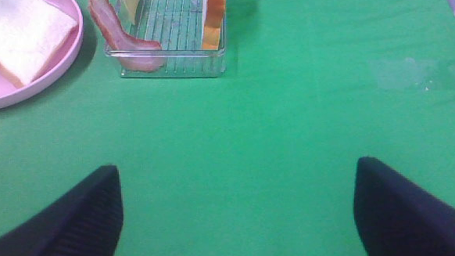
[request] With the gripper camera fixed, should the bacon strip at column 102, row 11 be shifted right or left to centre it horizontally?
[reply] right
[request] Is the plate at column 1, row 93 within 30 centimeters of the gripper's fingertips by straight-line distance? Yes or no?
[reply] no
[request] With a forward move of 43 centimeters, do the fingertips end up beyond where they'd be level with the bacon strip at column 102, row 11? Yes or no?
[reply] yes
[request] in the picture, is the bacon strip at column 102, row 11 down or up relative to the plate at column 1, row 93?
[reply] up
